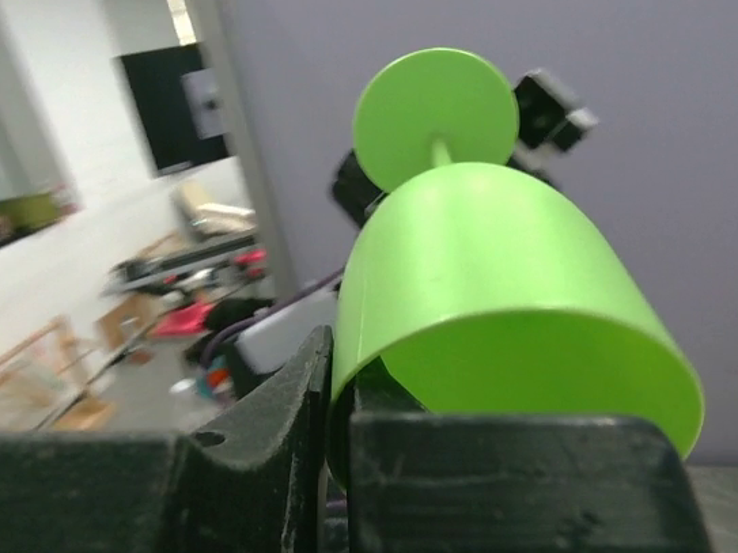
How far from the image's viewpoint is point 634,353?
134mm

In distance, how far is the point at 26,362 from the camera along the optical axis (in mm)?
2541

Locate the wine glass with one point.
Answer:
(503, 292)

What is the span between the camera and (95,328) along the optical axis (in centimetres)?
313.5

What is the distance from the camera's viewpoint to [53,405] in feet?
8.555

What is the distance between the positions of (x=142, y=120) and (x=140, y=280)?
300mm

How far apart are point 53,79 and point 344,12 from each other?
275.7cm

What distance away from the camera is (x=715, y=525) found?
695mm

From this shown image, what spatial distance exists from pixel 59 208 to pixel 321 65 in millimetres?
2785

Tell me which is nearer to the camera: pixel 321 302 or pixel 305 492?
pixel 305 492

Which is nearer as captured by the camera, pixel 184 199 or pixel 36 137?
pixel 36 137

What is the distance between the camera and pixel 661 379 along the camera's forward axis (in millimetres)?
127

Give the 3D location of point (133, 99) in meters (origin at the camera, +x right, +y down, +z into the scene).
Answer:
(-0.386, -0.290, 0.866)

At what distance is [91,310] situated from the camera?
3105mm

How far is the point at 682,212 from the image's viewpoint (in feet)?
2.220

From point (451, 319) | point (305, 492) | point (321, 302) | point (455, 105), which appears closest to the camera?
point (305, 492)

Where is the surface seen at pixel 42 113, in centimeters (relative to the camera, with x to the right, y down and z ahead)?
(-167.7, -83.9, 270.0)

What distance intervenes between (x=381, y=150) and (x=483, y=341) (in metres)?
0.114
